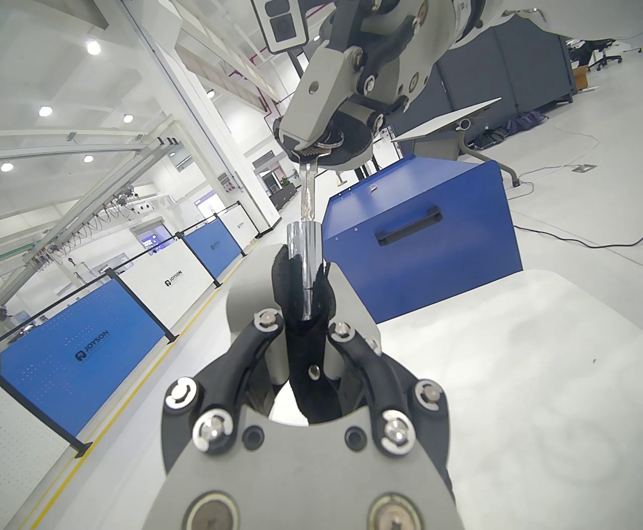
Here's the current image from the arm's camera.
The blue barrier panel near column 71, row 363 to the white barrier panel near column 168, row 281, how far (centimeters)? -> 157.2 centimeters
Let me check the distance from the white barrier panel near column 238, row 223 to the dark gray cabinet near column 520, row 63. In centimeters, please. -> 585.2 centimeters
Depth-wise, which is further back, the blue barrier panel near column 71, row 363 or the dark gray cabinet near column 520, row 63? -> the dark gray cabinet
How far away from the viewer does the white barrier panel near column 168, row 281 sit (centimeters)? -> 349.9 centimeters
